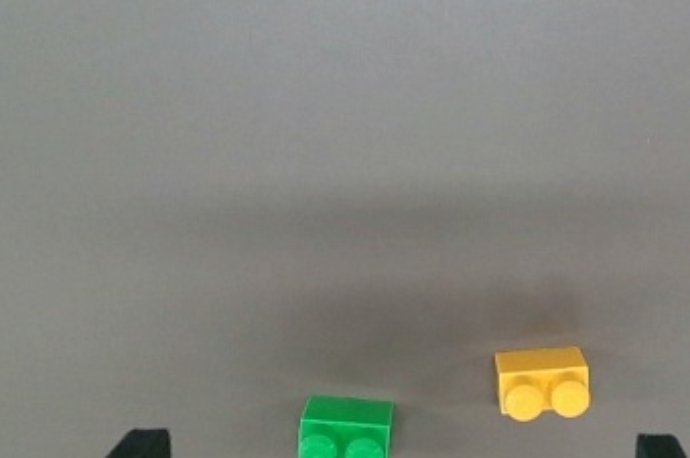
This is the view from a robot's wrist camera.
Is the Euclidean distance from the gripper fingertips to the green two-stud brick at (348,430) greater than 20 centimetres?
Answer: Yes
left or right: which way must the yellow block at (544,384) shift to be centred horizontally in the frame?
Answer: Left
Does a 20 centimetres forward stroke of the gripper leave the fingertips short of the yellow block at (544,384)?
Answer: Yes
